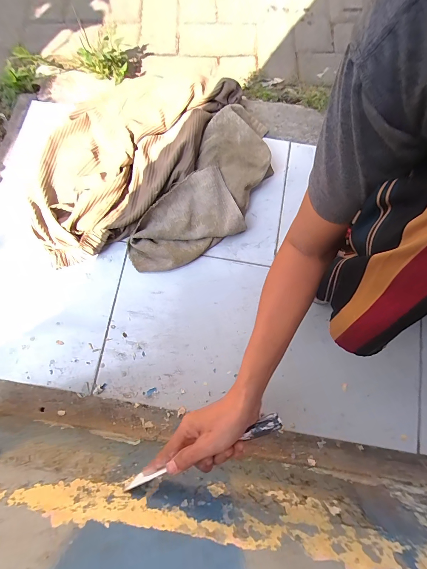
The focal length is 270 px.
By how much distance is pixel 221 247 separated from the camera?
1.828ft

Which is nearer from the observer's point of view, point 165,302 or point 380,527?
point 380,527

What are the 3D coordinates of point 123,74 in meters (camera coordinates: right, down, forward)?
(-0.216, -0.507, 0.655)

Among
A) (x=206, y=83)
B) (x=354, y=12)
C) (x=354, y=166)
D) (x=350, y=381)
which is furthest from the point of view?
(x=354, y=12)

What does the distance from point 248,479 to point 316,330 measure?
0.28 meters

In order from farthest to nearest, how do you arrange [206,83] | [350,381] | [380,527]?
1. [206,83]
2. [350,381]
3. [380,527]

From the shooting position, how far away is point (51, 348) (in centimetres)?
51.2

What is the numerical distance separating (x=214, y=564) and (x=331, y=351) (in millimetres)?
383

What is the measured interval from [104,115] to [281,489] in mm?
766

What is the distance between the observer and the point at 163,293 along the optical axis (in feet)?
1.76

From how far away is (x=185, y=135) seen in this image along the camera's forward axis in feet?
1.66

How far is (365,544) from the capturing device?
29.7cm

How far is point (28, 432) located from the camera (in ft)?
1.39

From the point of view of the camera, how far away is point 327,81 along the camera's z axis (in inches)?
26.86

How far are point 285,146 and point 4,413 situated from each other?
0.77m

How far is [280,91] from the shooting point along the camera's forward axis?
66.8 centimetres

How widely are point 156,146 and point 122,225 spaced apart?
18.0 centimetres

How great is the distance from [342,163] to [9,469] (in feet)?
1.59

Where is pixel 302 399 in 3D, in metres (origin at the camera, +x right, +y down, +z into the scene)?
(0.166, 0.216, 0.507)

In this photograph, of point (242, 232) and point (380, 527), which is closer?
point (380, 527)

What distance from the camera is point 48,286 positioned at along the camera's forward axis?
52.8 centimetres

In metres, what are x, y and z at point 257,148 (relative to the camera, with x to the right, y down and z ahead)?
(0.089, -0.276, 0.549)

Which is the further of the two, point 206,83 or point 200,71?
point 200,71
